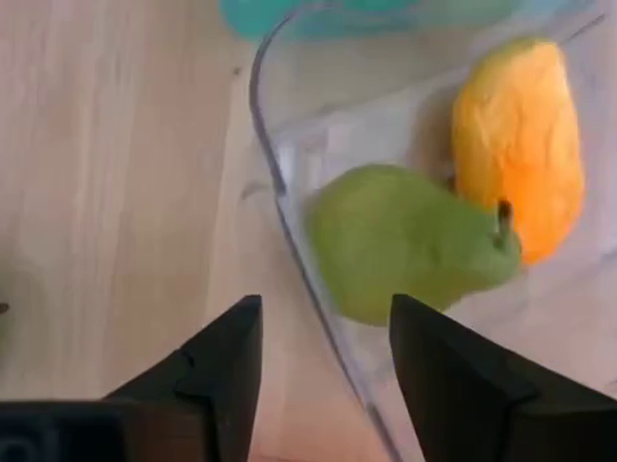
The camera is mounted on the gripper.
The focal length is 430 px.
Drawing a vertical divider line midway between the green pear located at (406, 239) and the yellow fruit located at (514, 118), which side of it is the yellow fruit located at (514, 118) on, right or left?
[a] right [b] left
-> [a] right
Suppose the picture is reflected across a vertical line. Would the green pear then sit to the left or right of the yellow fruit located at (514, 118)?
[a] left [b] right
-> [b] right
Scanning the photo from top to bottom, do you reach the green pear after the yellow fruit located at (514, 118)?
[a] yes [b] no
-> [a] yes
